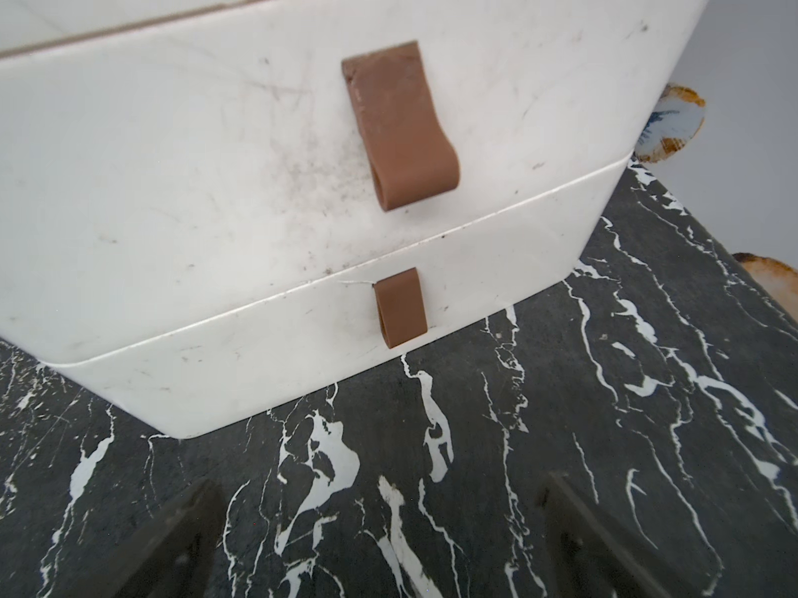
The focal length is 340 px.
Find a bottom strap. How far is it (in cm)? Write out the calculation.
Position in the image: (400, 307)
Opposite edges: (378, 313), (423, 303)
Apparent size = √((423 - 378)² + (313 - 303)²) = 46 px
Actual size ≈ 2.2 cm
Depth = focal length · actual size / apparent size = 340 · 2.2 / 46 = 16.3 cm
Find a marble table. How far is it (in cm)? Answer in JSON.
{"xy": [643, 414], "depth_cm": 16.2}
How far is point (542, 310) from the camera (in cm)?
20.2
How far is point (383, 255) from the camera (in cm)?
13.3
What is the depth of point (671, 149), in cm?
30.6
